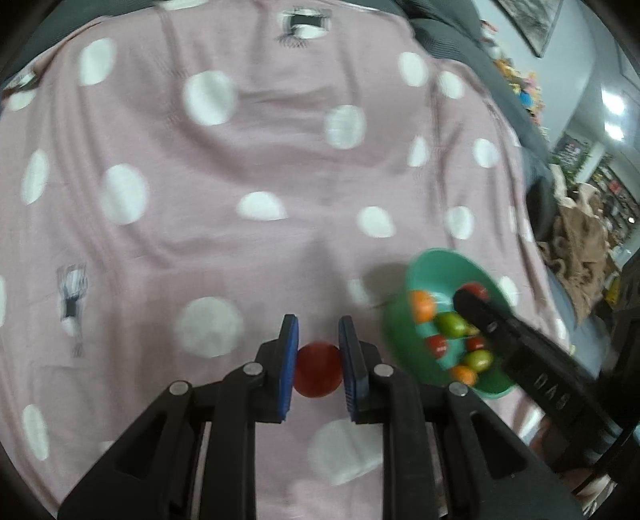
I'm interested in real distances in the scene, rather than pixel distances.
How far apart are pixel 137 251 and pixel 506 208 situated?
696mm

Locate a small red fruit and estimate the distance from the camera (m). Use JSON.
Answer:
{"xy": [319, 369], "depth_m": 0.109}

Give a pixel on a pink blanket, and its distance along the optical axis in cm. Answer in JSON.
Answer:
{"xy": [241, 180], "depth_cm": 31.3}

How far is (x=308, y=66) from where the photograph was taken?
24.6 cm

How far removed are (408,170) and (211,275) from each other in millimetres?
406

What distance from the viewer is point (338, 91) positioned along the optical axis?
28.1 centimetres

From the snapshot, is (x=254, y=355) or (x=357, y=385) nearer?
(x=357, y=385)

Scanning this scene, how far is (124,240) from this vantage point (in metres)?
0.218

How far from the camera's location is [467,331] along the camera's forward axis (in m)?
0.288

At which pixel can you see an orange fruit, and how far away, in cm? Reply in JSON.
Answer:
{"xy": [423, 305], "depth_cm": 27.9}

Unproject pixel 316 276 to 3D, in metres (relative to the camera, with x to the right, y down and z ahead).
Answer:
(-0.005, 0.017, 0.293)

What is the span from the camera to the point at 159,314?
221 mm

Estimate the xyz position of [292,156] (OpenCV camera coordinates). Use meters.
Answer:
(-0.040, -0.149, 0.322)

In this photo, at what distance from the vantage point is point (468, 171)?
43.7 centimetres

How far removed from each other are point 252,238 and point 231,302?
0.084 metres

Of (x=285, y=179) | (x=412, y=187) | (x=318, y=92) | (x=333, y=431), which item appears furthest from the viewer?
(x=412, y=187)

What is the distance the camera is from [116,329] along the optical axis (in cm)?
18.1

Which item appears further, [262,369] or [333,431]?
[333,431]

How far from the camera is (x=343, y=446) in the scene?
0.556 feet

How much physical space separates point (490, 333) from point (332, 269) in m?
0.201
